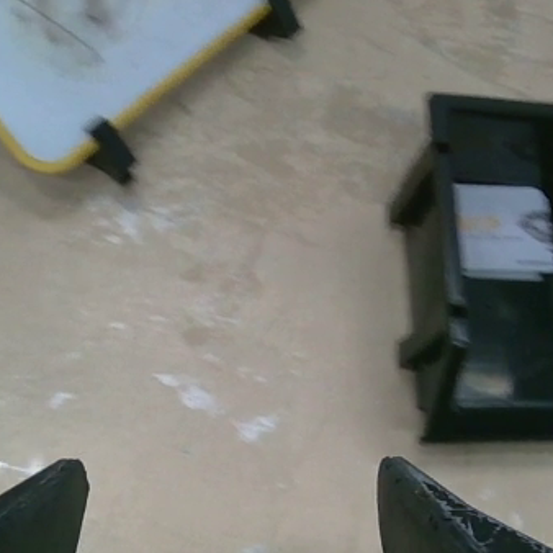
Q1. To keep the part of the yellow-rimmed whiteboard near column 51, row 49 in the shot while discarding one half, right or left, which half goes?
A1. right

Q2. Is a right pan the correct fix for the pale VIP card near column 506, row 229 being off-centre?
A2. yes

